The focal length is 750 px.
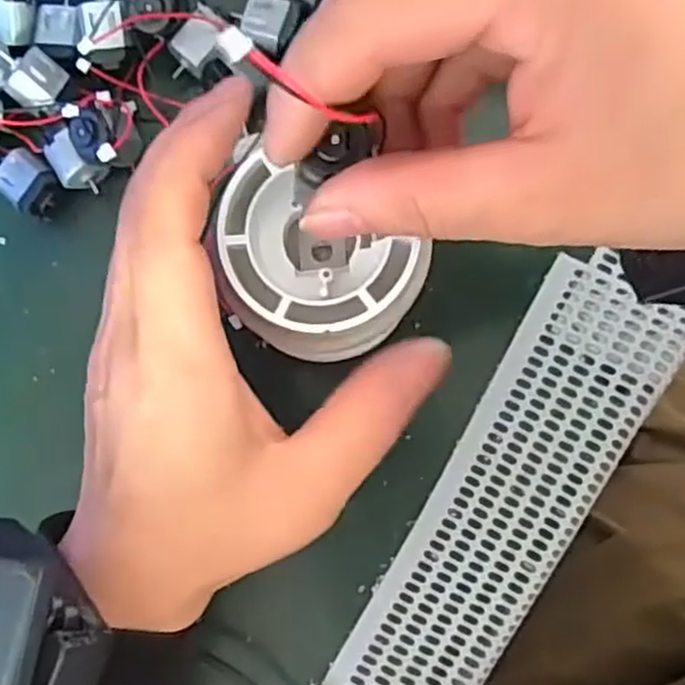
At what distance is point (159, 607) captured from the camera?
196mm

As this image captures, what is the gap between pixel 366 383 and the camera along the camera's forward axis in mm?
185

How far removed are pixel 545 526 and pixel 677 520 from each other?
0.363ft

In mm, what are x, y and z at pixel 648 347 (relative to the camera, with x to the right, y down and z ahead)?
(108, 2, 278)

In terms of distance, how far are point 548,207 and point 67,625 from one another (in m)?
0.146

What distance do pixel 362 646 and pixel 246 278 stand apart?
0.507ft

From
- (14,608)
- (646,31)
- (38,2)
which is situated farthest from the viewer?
(38,2)

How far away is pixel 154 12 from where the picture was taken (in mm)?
263

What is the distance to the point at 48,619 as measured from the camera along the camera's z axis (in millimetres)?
173

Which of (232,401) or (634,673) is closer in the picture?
(232,401)

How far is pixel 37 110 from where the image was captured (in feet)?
0.881

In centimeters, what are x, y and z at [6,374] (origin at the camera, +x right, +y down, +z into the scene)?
(-13.4, 1.3, 28.5)

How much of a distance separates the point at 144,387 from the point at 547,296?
0.164 metres

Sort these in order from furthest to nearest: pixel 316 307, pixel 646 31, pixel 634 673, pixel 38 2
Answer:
1. pixel 634 673
2. pixel 38 2
3. pixel 316 307
4. pixel 646 31

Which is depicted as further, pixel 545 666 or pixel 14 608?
pixel 545 666

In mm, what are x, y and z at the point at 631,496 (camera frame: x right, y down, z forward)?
(141, 76, 379)

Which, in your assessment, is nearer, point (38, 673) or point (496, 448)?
point (38, 673)

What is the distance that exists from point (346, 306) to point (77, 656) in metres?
0.111

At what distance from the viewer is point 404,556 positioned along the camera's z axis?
277 millimetres

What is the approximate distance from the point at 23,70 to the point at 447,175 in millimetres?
182

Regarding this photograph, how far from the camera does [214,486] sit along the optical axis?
185 mm

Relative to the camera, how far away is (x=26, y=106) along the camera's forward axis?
0.884 feet

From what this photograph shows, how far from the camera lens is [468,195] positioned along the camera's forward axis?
0.152 m
